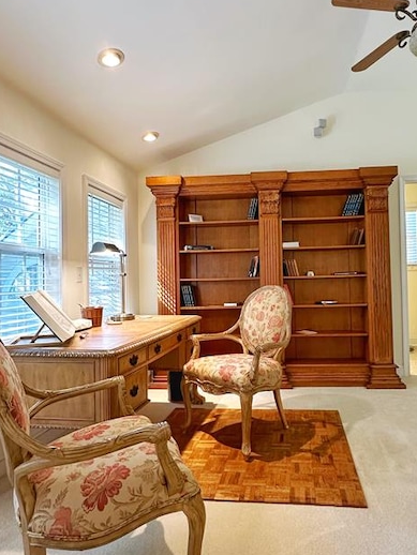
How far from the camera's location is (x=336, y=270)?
418 centimetres

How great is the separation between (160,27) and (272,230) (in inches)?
83.0

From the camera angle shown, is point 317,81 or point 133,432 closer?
point 133,432

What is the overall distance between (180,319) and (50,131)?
1655 millimetres

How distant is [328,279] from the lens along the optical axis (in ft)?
13.6

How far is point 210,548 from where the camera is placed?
1639 mm

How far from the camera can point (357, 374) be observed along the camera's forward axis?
12.4 ft

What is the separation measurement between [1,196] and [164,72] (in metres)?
1.39

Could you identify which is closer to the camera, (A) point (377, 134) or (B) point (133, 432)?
(B) point (133, 432)

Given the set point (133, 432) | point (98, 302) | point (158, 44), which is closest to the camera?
point (133, 432)

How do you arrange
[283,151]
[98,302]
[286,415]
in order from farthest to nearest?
[283,151] → [98,302] → [286,415]

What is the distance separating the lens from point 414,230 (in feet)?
18.5

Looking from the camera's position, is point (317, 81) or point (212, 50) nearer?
point (212, 50)

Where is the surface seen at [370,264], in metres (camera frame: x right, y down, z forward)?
(1.65, -0.14, 3.80)

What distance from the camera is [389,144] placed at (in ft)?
13.3

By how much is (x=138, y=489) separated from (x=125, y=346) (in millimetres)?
782

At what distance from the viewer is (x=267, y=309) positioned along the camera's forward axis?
9.61 ft

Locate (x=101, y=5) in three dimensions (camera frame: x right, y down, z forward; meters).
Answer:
(-0.56, -1.45, 2.14)

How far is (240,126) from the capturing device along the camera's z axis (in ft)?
13.7

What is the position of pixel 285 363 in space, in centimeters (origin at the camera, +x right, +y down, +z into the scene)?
(82, 89, 401)

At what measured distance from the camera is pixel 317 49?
3.05 m

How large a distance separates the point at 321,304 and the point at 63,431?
2492mm

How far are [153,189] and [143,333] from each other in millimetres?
2178
